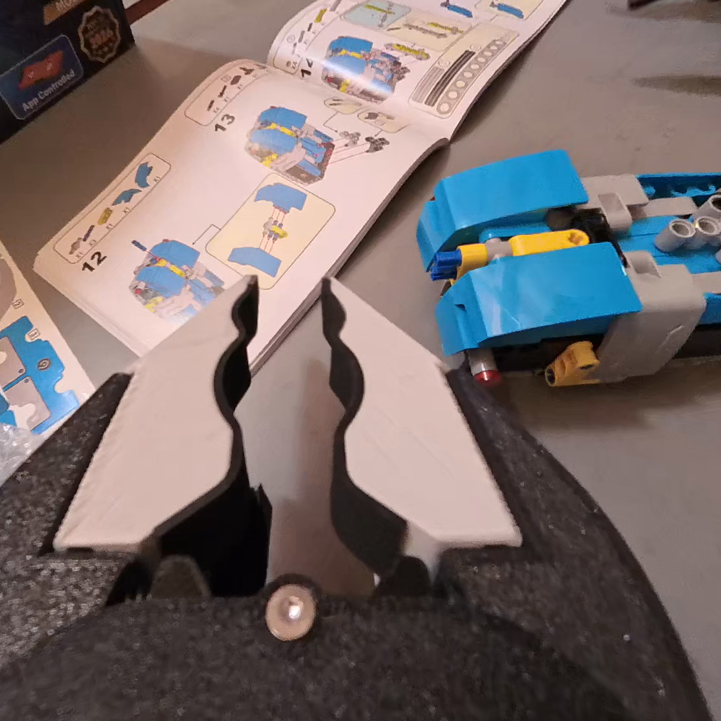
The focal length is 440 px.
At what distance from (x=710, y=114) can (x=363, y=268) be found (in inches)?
7.93

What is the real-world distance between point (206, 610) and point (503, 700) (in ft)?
0.106

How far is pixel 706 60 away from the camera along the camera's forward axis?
0.266m

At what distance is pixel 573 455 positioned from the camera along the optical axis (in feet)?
0.573

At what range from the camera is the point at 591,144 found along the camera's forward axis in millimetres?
237

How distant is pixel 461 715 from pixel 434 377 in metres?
0.058

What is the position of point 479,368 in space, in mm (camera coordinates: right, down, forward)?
(37, 1, 153)

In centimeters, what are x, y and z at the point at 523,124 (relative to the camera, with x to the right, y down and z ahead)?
(8.4, -12.8, 24.3)

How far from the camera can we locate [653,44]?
27.2cm

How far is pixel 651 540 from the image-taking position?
0.541ft

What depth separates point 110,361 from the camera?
0.178 meters

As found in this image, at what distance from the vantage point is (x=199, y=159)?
0.210 meters

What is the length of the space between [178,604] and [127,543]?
15 millimetres

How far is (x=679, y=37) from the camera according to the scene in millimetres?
274

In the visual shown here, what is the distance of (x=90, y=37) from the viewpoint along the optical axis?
236 millimetres

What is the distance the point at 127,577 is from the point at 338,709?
3.1cm

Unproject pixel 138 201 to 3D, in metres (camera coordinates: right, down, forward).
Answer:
(-0.113, -0.081, 0.204)
